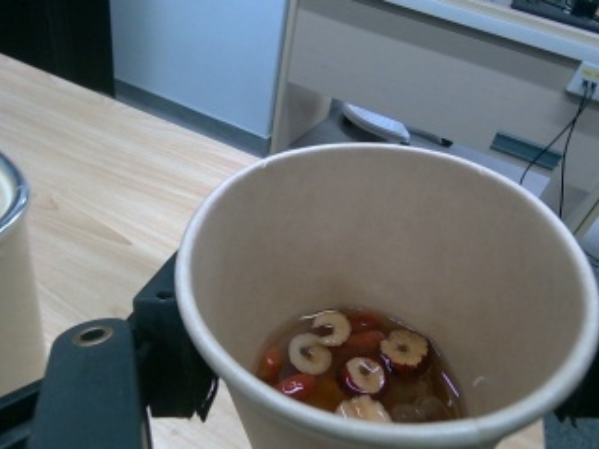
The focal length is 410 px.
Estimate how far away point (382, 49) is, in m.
1.310
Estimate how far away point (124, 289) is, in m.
0.271
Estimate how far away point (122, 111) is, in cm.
46.9
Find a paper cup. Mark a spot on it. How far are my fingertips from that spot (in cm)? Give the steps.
Where the fingertips would meet: pixel (362, 248), depth: about 11.2 cm
Paper cup: pixel (388, 300), depth: about 13.1 cm
Ahead = object depth - fingertip depth = 13.1 - 11.2 = 1.9 cm
Right of the fingertips: about 1.0 cm
Down from the fingertips: about 1.8 cm
Total distance = sqrt(ahead^2 + right^2 + down^2) = sqrt(1.9^2 + 1.0^2 + 1.8^2) = 2.8 cm
